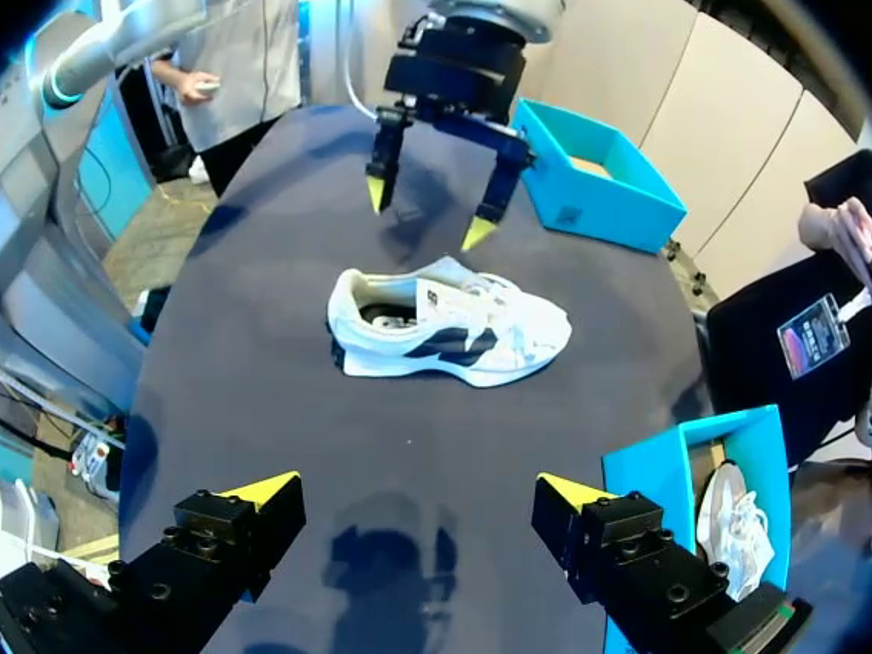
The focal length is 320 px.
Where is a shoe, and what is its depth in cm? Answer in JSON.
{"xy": [454, 320], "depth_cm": 30.9}
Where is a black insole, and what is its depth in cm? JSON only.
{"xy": [369, 310], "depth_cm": 36.3}
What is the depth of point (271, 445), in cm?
33.2
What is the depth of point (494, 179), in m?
0.21
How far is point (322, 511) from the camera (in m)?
0.31
